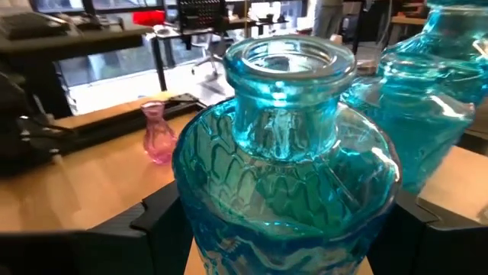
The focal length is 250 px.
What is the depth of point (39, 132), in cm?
46.6
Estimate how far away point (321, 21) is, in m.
3.361
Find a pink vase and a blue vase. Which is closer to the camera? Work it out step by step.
Pink vase: pixel (160, 137), depth ~ 43.0 cm
Blue vase: pixel (287, 169), depth ~ 6.6 cm
Compare the depths: 6.6 < 43.0
Answer: blue vase
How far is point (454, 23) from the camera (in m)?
0.160
